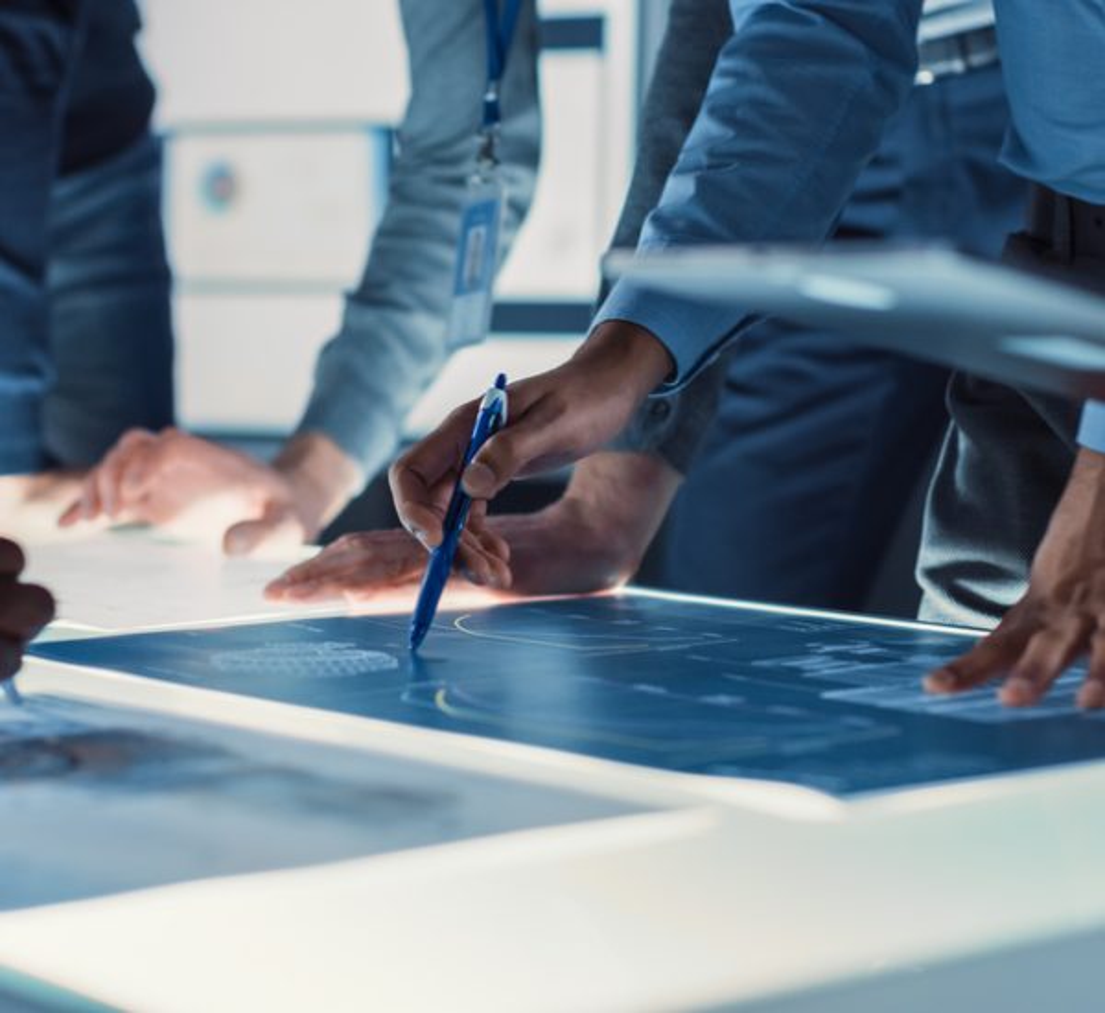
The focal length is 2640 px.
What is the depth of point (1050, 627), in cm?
114.4
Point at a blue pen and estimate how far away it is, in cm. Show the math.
Location: (455, 518)
Edge pixels: (411, 647), (503, 374)
Size in pixels = √((503 − 411)² + (647 − 374)²) = 288 px
Real size ≈ 13.8 cm
Distance = focal length × real size / size in pixels = 2640 × 13.8 / 288 = 126.5 cm
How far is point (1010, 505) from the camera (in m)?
1.489
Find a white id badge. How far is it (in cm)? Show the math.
Location: (476, 264)
Edge pixels: (465, 345), (487, 179)
Size in pixels = √((487 − 465)² + (345 − 179)²) = 167 px
Real size ≈ 10.3 cm
Distance = focal length × real size / size in pixels = 2640 × 10.3 / 167 = 162.8 cm
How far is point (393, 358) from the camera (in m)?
1.795
